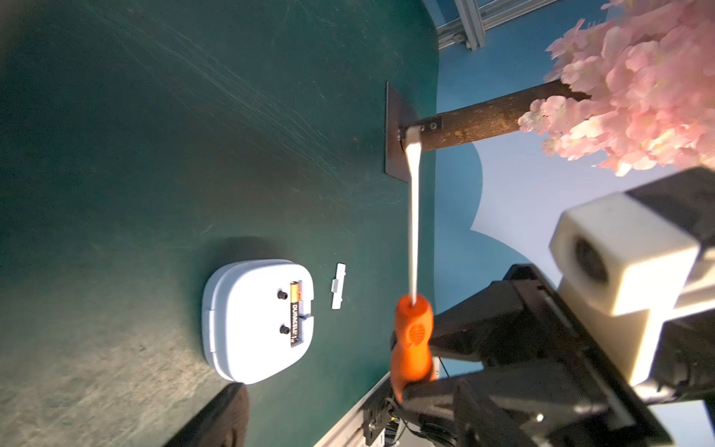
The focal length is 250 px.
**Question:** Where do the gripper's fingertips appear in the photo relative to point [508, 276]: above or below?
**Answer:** Below

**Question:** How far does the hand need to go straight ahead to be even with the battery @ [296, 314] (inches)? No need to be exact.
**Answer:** About 4 in

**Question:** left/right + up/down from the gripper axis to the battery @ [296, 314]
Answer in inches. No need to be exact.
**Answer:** Left by 2 in / down by 3 in

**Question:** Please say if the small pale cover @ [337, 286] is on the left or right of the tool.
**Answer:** Left

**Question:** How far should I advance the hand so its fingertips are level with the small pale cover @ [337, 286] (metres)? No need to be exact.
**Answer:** About 0.20 m

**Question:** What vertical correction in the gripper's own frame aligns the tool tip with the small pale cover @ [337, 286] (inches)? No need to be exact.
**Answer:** Down by 4 in

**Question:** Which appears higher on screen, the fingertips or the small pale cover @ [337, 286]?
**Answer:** The small pale cover @ [337, 286]

